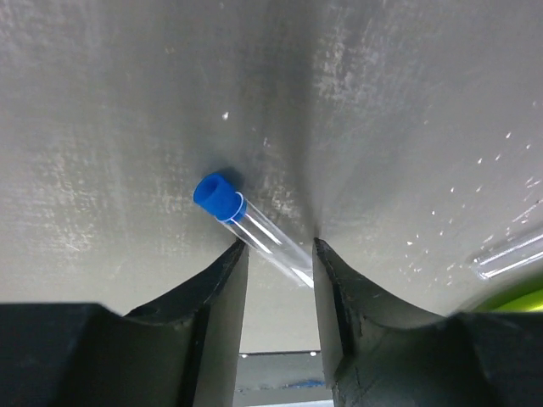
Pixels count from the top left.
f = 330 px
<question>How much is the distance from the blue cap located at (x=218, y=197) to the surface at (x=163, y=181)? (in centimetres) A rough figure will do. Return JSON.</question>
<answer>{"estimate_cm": 2}</answer>
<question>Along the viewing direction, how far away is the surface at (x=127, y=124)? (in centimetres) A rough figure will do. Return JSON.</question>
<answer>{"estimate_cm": 10}</answer>
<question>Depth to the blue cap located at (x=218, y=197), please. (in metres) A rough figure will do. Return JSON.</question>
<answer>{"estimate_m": 0.11}</answer>
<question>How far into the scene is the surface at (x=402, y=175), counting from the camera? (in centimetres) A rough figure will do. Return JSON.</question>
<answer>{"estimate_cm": 13}</answer>
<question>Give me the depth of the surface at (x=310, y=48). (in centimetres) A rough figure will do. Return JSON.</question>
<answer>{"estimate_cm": 9}</answer>
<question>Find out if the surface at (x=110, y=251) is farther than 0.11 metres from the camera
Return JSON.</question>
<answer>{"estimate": true}</answer>
